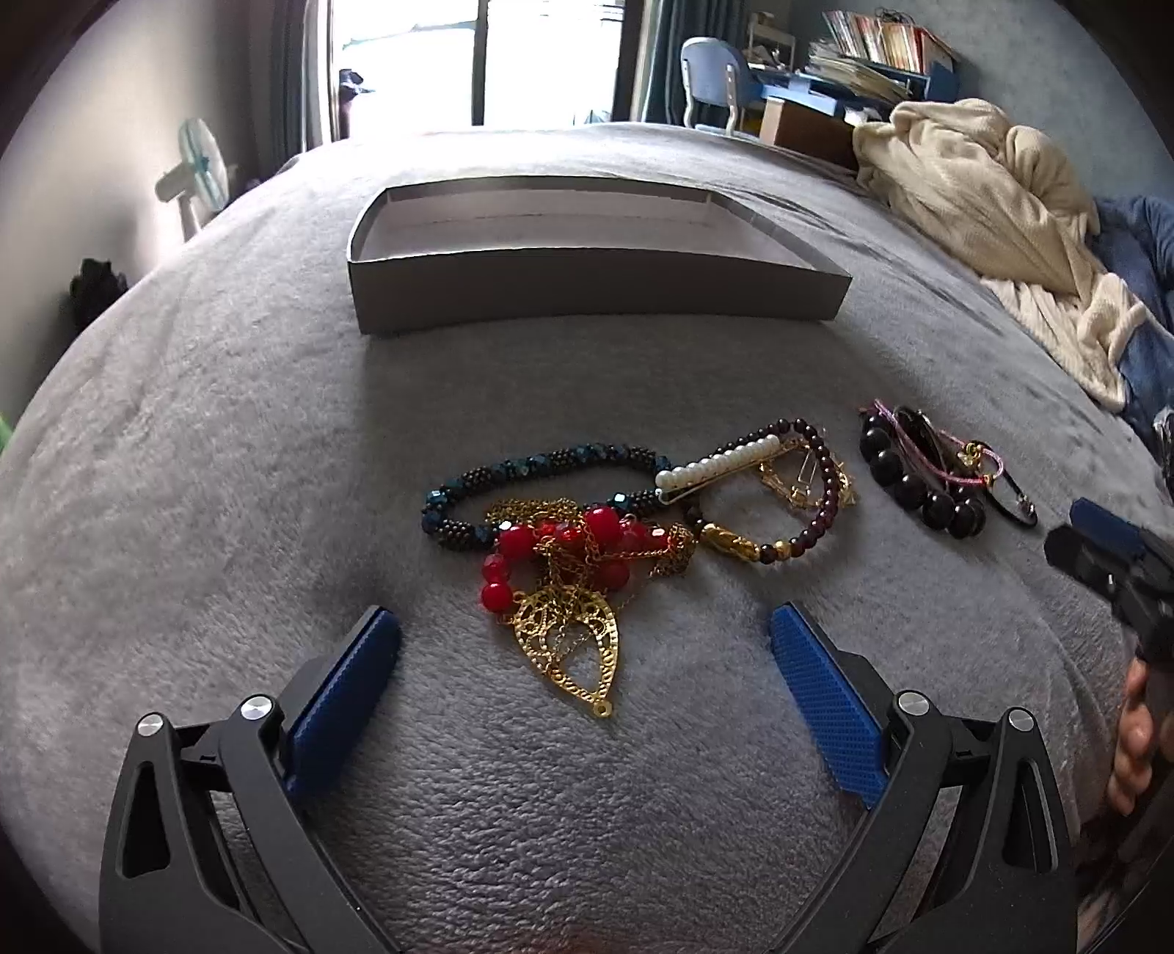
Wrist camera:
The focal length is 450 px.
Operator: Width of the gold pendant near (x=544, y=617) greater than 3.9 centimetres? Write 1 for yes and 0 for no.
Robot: 0
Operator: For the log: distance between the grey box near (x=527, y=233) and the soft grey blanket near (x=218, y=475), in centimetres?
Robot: ~26.4 centimetres
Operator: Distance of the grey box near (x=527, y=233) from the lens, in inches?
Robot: 11.5 inches.
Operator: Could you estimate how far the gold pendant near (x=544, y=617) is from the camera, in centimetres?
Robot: Looks like 10.3 centimetres.
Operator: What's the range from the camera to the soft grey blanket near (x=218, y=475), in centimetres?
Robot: Close to 12.2 centimetres.
